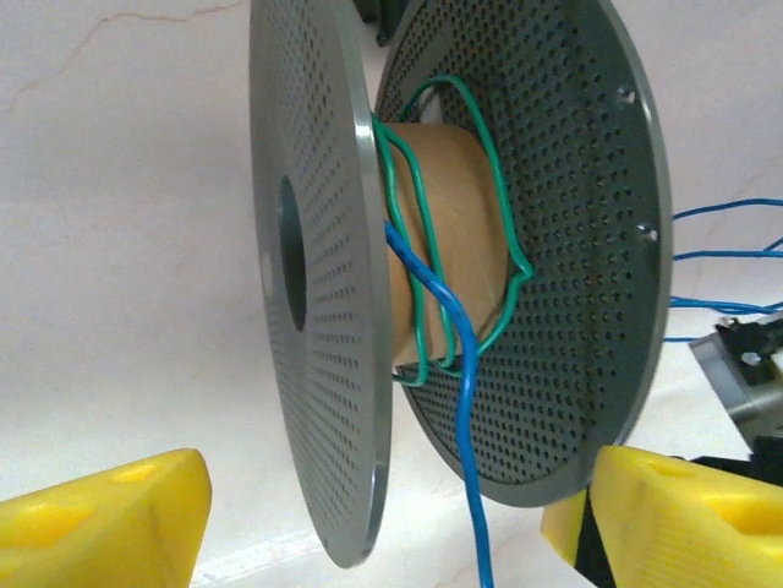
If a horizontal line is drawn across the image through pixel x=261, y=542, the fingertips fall above it.
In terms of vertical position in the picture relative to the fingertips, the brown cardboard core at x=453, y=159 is further up.
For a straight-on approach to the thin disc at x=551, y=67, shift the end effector 4 cm right and 7 cm up.
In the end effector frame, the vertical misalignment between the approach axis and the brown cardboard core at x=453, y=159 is 4 cm up.
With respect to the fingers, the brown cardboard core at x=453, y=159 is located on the right.
